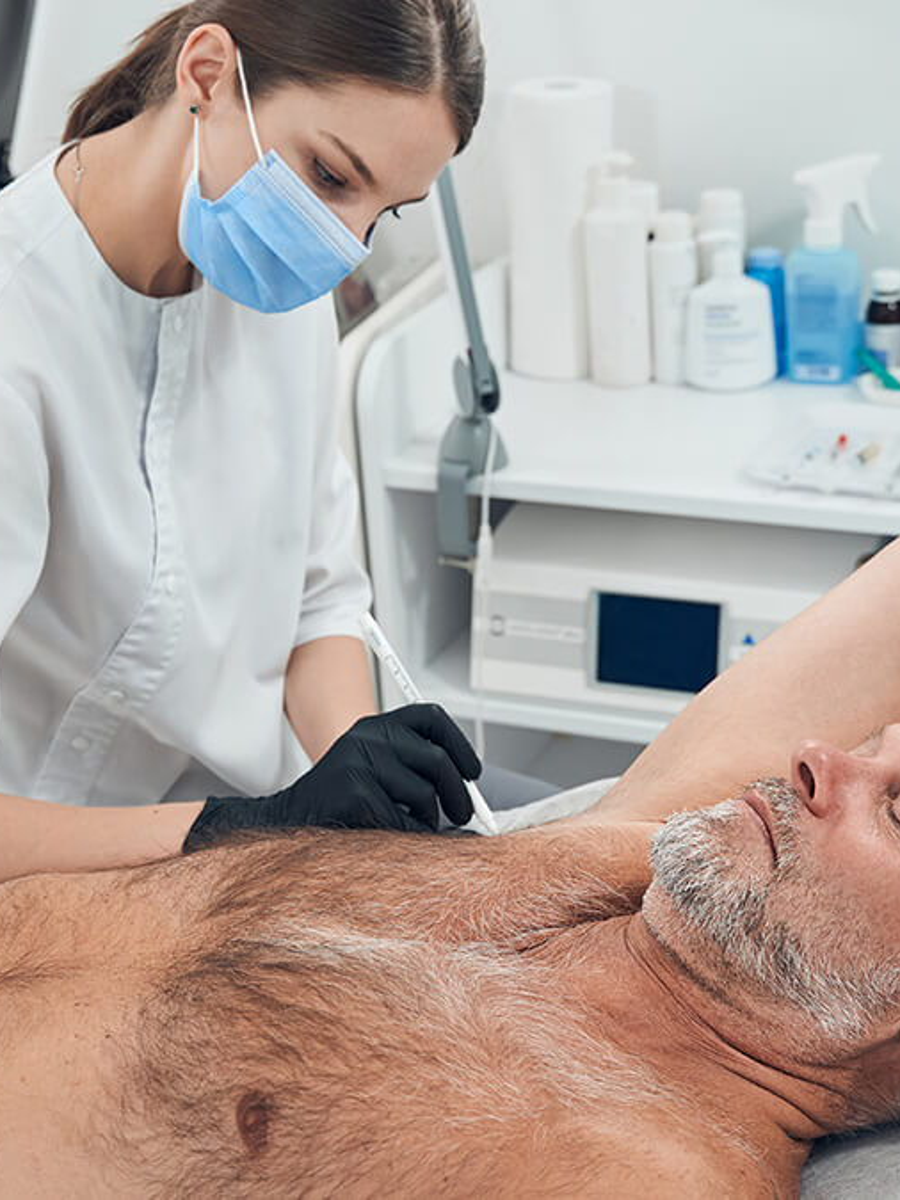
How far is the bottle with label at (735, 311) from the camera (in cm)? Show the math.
Edges: (726, 231), (726, 392)
Physical size ≈ 18.3 cm
Apparent size = 392 - 231 = 161 px
Focal length ≈ 1790 px
Distance from the camera = focal length · physical size / apparent size = 1790 · 18.3 / 161 = 203.5 cm
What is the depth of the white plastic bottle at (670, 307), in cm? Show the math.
Edges: (673, 210), (673, 384)
Physical size ≈ 20.1 cm
Apparent size = 384 - 210 = 174 px
Distance from the camera = focal length · physical size / apparent size = 1790 · 20.1 / 174 = 206.8 cm
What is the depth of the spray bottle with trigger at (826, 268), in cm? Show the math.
Edges: (838, 158), (817, 383)
Physical size ≈ 25.6 cm
Apparent size = √((838 - 817)² + (383 - 158)²) = 226 px
Distance from the camera = focal length · physical size / apparent size = 1790 · 25.6 / 226 = 202.8 cm
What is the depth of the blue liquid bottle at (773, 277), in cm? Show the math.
Edges: (773, 247), (778, 377)
Physical size ≈ 15.2 cm
Apparent size = √((778 - 773)² + (377 - 247)²) = 130 px
Distance from the camera = focal length · physical size / apparent size = 1790 · 15.2 / 130 = 209.3 cm
